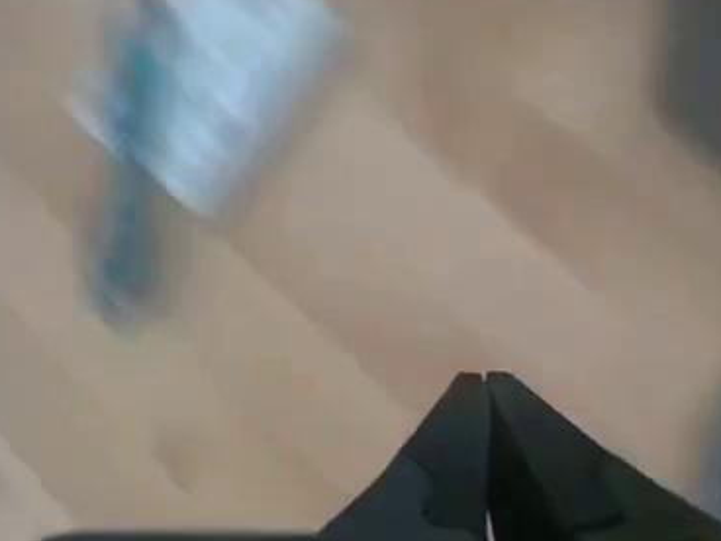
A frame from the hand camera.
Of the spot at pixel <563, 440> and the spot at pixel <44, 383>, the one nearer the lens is the spot at pixel <563, 440>.
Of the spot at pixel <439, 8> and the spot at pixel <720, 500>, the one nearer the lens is the spot at pixel <720, 500>.
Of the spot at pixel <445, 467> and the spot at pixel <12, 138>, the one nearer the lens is the spot at pixel <445, 467>.
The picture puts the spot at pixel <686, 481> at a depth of twenty-four centimetres.
